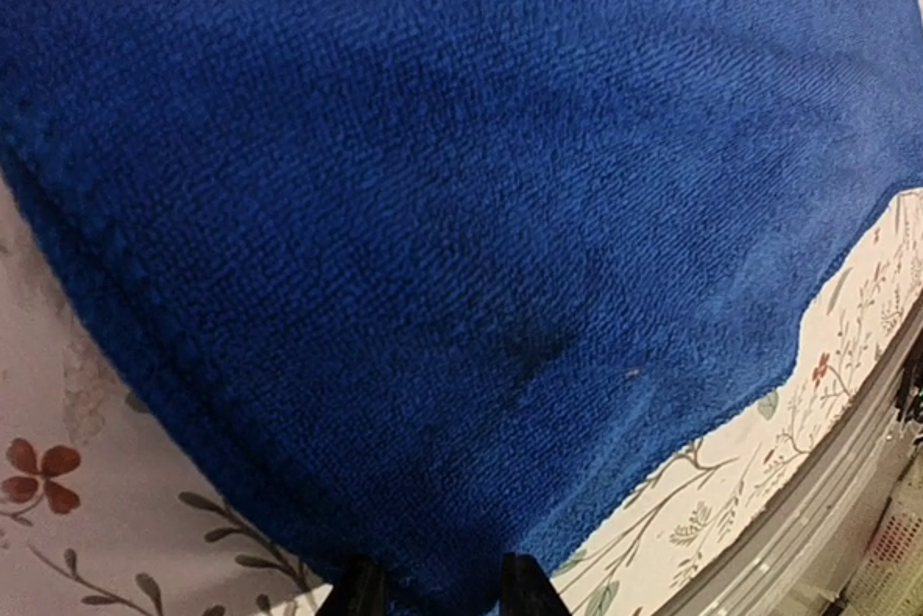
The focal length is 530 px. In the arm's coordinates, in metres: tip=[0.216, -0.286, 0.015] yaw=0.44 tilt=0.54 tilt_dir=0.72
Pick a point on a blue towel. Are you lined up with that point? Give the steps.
Blue towel: pixel (435, 228)
Where the gripper would land: (441, 573)
Error right in the picture ≈ 0.000 m
Error up in the picture ≈ 0.066 m
Picture right, in the arm's axes = (cos(yaw), sin(yaw)) = (cos(0.44), sin(0.44)) = (0.905, 0.426)
Picture up, in the arm's axes = (-sin(yaw), cos(yaw)) = (-0.426, 0.905)
Move = error right · picture right + error up · picture up = 0.000 · (0.905, 0.426) + 0.066 · (-0.426, 0.905) = (-0.028, 0.060) m
New position = tip + move = (0.216, -0.286) + (-0.028, 0.060) = (0.188, -0.226) m
Distance to move = √((-0.028)² + 0.060²) = 0.066 m
Lined up (within 0.02 m)? 0.066 ≥ 0.02, so no
